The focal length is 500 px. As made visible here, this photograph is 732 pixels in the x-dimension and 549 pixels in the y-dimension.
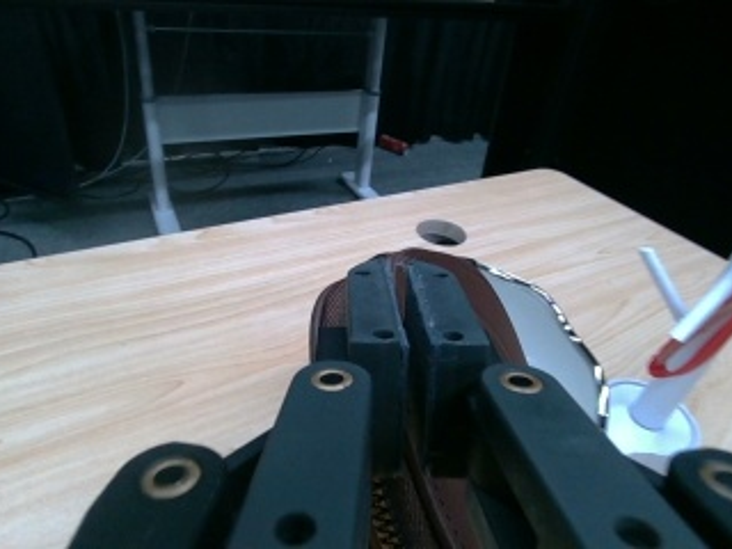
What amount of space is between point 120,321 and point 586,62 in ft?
4.106

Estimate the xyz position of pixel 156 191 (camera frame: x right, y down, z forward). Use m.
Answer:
(-0.691, -0.275, 1.609)

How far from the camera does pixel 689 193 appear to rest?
3.549 ft

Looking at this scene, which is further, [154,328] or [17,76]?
[17,76]

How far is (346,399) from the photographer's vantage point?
0.219 feet

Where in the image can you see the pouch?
(495, 314)

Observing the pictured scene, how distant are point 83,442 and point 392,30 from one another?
6.772ft

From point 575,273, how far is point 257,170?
1815 millimetres

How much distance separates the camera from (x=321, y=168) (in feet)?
7.191

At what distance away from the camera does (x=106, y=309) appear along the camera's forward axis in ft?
1.146

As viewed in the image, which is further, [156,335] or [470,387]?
[156,335]

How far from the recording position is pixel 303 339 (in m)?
0.349

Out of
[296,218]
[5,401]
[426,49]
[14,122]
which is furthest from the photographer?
[426,49]

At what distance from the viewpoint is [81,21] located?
147.5 cm

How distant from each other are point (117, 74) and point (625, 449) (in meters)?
1.796

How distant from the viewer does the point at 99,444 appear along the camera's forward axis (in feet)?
0.868

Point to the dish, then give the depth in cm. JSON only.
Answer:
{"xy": [554, 344], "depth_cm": 24.6}

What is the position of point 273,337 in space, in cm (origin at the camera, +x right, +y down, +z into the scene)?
(-6.6, 4.5, 35.0)

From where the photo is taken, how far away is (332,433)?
0.060 m
